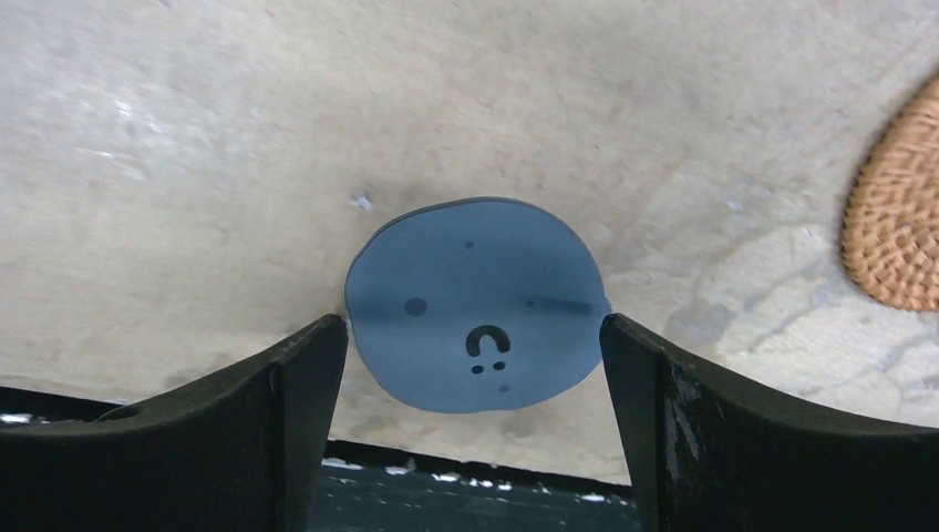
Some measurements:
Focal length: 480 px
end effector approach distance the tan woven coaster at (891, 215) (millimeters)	24
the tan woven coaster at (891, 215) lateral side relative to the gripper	right
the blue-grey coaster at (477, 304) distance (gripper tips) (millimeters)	6
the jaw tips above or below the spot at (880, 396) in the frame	above
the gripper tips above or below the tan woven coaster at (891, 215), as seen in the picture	below
